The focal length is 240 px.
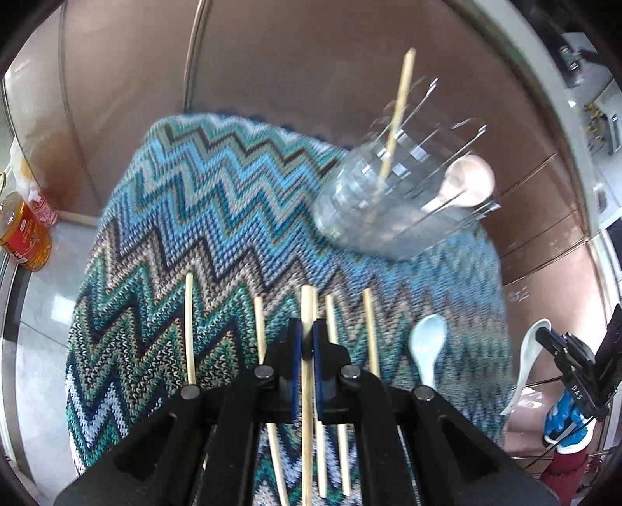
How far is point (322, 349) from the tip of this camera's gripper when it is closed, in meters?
0.04

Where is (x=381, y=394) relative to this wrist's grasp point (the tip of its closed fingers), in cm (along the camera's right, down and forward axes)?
(2.4, 0.8, -6.5)

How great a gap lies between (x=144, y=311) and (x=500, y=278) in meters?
0.54

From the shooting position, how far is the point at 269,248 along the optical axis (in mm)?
208

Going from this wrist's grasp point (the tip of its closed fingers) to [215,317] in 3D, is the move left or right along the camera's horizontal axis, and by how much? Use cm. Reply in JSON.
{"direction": "left", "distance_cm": 7.0}

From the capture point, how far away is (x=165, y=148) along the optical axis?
200 millimetres

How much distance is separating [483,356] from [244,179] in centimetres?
40.0

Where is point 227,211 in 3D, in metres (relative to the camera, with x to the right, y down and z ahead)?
(-0.073, -0.046, 0.207)

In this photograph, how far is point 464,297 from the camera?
11.60 inches

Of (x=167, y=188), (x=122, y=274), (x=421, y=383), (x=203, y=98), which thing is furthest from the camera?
(x=203, y=98)

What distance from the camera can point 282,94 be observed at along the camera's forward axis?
0.24m

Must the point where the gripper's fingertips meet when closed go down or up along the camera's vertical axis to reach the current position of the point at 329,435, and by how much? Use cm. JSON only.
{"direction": "down", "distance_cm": 10.9}

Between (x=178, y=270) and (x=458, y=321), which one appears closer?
(x=178, y=270)

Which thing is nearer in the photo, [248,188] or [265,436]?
[265,436]

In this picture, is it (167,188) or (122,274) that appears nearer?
(122,274)

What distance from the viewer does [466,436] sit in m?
0.04

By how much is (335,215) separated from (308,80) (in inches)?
6.92

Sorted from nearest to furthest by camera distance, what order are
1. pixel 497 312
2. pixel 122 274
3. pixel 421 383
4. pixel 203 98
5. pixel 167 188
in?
pixel 122 274, pixel 167 188, pixel 421 383, pixel 203 98, pixel 497 312

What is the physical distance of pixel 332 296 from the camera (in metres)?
0.21

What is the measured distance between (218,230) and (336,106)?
0.21 metres

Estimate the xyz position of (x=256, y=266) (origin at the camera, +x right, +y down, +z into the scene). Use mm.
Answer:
(-43, 4, 197)

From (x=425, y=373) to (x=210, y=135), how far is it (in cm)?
35.8

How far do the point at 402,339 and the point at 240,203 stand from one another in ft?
0.69

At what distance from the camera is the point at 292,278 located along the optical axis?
0.21m

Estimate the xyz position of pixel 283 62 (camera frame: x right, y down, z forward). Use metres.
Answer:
(-0.028, -0.227, 0.201)

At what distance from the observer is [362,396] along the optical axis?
2.60 inches

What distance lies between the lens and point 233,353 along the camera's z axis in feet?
0.53
